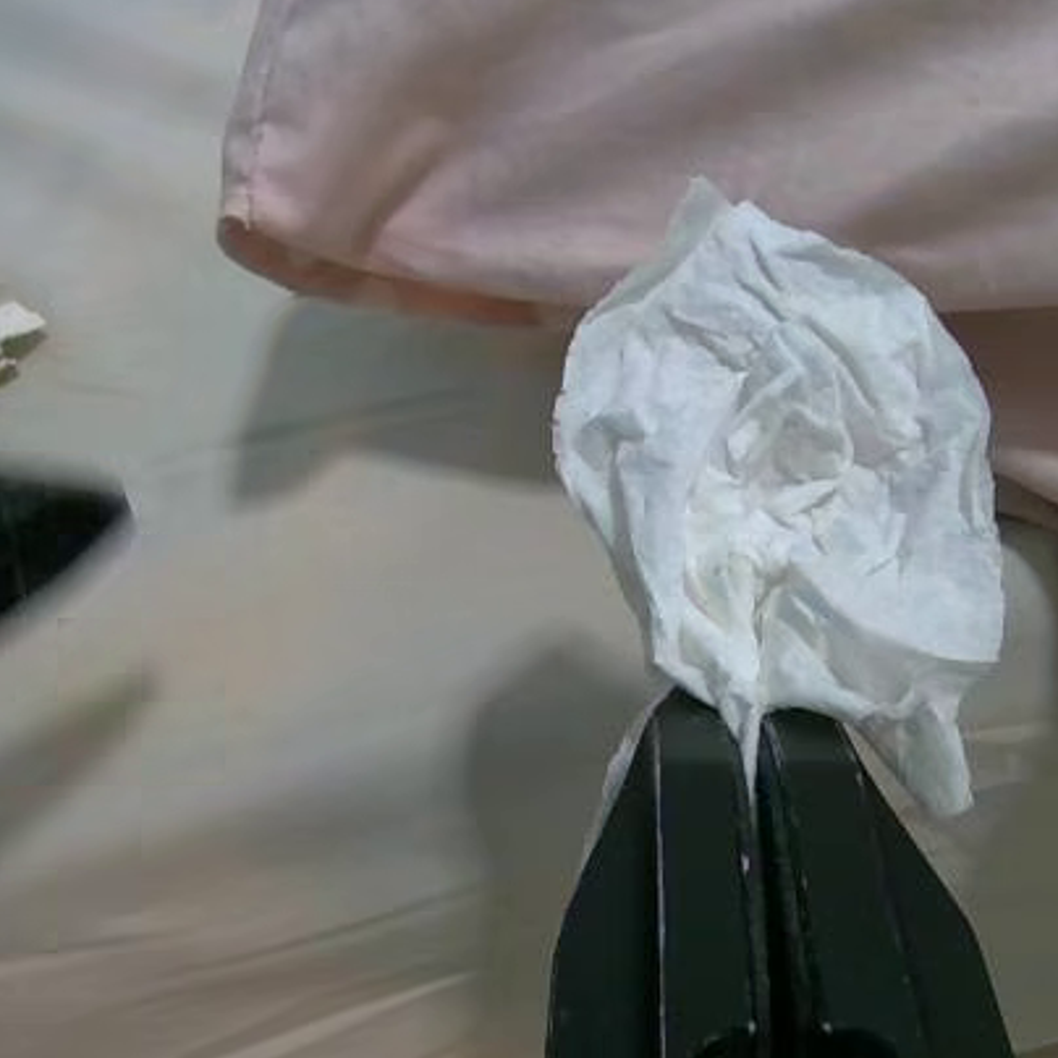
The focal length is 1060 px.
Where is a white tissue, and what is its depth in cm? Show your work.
Location: (776, 412)
Opposite edges: (557, 450), (993, 527)
Size in pixels = sqrt((993 - 557)^2 + (527 - 450)^2) = 443 px
True size ≈ 4.7 cm
Depth = focal length * true size / size in pixels = 1060 * 4.7 / 443 = 11.2 cm
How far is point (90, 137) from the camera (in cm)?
33.4
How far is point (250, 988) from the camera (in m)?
0.21
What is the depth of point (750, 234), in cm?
12.1
